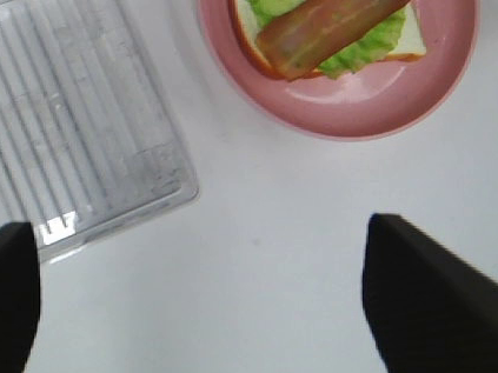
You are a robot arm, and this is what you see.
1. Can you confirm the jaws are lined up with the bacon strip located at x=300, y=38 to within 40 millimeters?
no
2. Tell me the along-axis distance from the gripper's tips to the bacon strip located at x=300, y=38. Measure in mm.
That'd be 292 millimeters.
